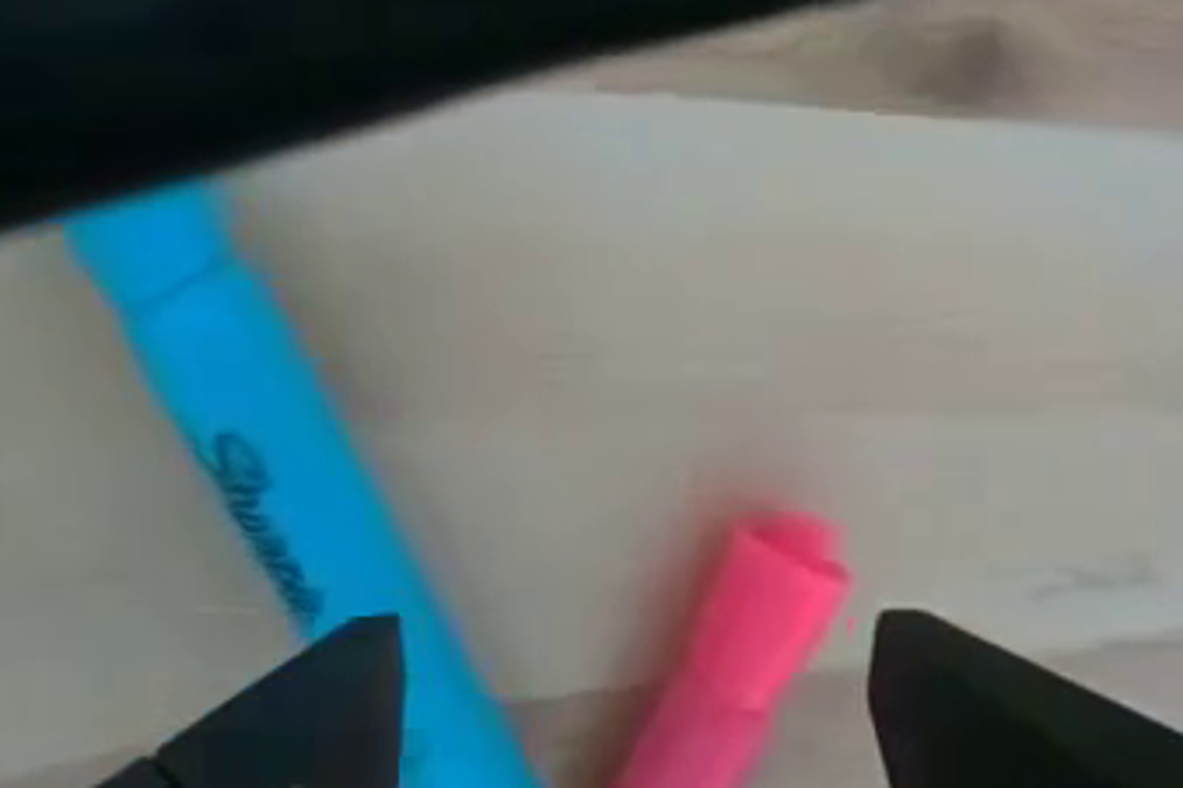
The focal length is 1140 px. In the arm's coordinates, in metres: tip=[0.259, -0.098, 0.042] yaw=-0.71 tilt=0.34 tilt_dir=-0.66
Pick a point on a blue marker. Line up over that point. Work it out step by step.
Blue marker: at (295, 548)
Going straight down, the gripper lands at: (488, 488)
Gap right in the picture ≈ -0.028 m
Gap up in the picture ≈ 0.000 m
Picture right, in the arm's axes = (cos(yaw), sin(yaw)) = (cos(-0.71), sin(-0.71)) = (0.758, -0.652)
Picture up, in the arm's axes = (-sin(yaw), cos(yaw)) = (0.652, 0.758)
Move = gap right × picture right + gap up × picture up = -0.028 × (0.758, -0.652) + 0.000 × (0.652, 0.758) = (-0.021, 0.018) m
Target = tip + move = (0.259, -0.098) + (-0.021, 0.018) = (0.238, -0.080) m
Length of the move = √((-0.021)² + 0.018²) = 0.028 m
Lined up already (within 0.02 m)? 0.028 ≥ 0.02, so no
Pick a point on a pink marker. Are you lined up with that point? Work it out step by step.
Pink marker: at (687, 779)
Going straight down, the gripper lands at: (488, 488)
Gap right in the picture ≈ 0.026 m
Gap up in the picture ≈ -0.045 m
Picture right, in the arm's axes = (cos(yaw), sin(yaw)) = (cos(-0.71), sin(-0.71)) = (0.758, -0.652)
Picture up, in the arm's axes = (-sin(yaw), cos(yaw)) = (0.652, 0.758)
Move = gap right × picture right + gap up × picture up = 0.026 × (0.758, -0.652) + (-0.045) × (0.652, 0.758) = (-0.010, -0.051) m
Target = tip + move = (0.259, -0.098) + (-0.010, -0.051) = (0.249, -0.149) m
Length of the move = √((-0.010)² + (-0.051)²) = 0.052 m
Lined up (within 0.02 m)? 0.052 ≥ 0.02, so no
